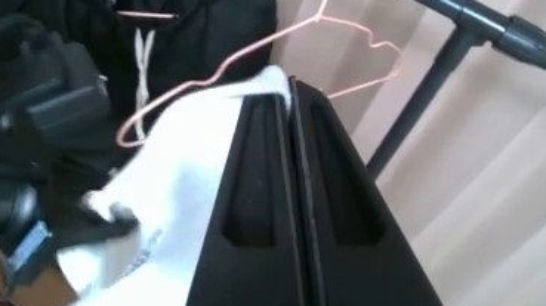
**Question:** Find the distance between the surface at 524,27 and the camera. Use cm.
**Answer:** Its depth is about 41.3 cm.

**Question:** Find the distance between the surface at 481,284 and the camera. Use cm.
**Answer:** Its depth is about 111.4 cm.

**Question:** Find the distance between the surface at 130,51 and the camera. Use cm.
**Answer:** Its depth is about 66.3 cm.

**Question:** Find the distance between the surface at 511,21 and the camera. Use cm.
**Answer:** Its depth is about 41.5 cm.

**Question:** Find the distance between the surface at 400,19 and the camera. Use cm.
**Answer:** Its depth is about 88.2 cm.

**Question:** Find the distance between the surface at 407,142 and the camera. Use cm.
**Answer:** Its depth is about 102.6 cm.

